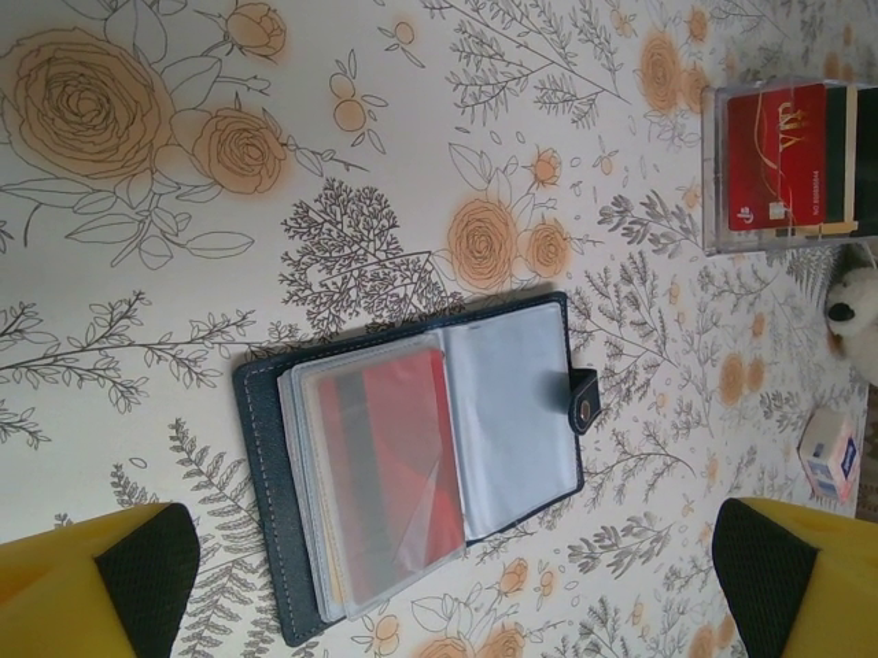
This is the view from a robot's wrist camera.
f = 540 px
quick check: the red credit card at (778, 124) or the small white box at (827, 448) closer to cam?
red credit card
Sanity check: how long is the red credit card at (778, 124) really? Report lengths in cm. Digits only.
8.6
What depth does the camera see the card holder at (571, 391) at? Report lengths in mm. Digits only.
258
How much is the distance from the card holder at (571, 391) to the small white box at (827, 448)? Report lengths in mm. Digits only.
356
